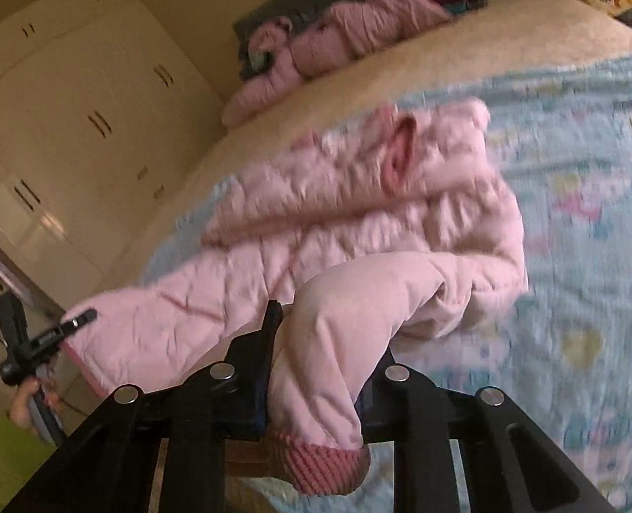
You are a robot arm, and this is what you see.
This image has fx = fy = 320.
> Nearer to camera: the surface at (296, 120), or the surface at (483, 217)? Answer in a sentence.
Of the two, the surface at (296, 120) and the surface at (483, 217), the one nearest the camera is the surface at (483, 217).
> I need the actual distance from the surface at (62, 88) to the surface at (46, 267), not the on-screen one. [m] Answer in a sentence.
The real-world distance between the surface at (62, 88) and the surface at (46, 267) is approximately 1.347 metres.
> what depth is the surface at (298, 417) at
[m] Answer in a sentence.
The surface at (298, 417) appears at a camera distance of 0.069 metres.
